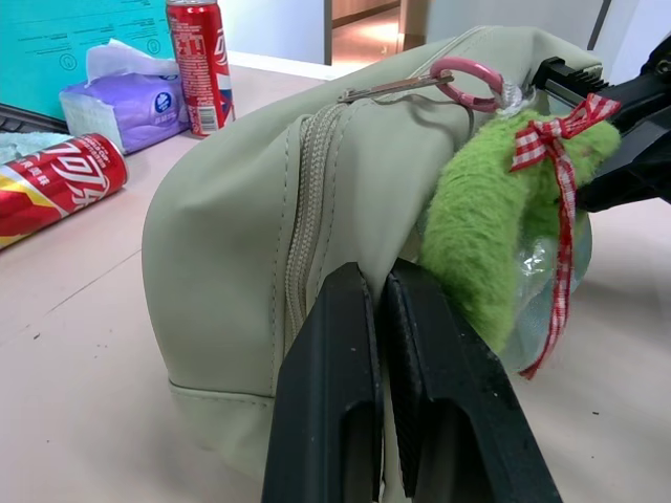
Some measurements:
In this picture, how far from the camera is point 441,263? Roughly 3.3 in
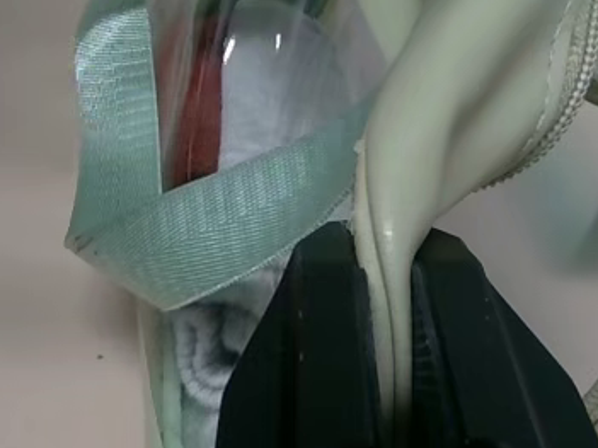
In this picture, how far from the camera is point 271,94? Roughly 7.8 in
